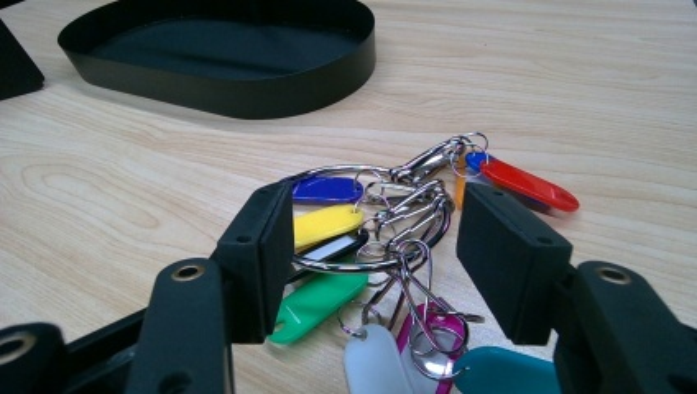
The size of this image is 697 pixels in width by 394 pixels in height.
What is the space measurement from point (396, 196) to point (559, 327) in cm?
11.0

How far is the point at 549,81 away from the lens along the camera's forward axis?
250 mm

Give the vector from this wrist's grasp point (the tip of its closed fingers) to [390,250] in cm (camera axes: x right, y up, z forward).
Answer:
(0.9, -1.6, 4.0)

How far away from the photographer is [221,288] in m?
0.064

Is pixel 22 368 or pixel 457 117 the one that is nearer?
pixel 22 368

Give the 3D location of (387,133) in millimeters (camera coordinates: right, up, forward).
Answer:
(24, 39, 223)

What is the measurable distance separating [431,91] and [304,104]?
9.0 cm

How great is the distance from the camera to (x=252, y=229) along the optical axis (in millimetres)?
75

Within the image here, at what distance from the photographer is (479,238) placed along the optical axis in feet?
0.305

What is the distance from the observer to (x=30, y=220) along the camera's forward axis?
0.196 m

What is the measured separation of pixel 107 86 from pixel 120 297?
21.6 cm

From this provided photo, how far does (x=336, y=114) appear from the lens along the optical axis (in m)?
0.243

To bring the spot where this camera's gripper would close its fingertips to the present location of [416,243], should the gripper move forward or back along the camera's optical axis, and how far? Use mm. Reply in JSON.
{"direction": "forward", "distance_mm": 18}

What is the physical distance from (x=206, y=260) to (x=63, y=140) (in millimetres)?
253

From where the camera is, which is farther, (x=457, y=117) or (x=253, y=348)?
(x=457, y=117)

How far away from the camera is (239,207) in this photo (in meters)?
0.189

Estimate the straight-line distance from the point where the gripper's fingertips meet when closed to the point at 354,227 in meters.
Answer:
0.054

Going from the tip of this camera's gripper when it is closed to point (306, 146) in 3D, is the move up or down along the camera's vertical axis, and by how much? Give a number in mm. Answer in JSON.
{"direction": "up", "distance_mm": 37}

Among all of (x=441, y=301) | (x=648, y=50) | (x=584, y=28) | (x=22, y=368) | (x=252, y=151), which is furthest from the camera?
(x=584, y=28)

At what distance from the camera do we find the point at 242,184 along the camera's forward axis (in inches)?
7.93

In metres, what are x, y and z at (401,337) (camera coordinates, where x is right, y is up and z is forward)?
(0.019, -0.049, 0.123)

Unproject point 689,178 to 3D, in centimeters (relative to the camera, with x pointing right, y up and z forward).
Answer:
(17.1, 0.9, 17.8)

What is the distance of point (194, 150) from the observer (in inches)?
8.97

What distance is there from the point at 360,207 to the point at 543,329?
11.0 centimetres

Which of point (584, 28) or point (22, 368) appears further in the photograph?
point (584, 28)

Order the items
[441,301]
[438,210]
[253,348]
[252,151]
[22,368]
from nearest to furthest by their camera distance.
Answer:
[22,368] < [441,301] < [253,348] < [438,210] < [252,151]

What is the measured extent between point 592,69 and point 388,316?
0.242 m
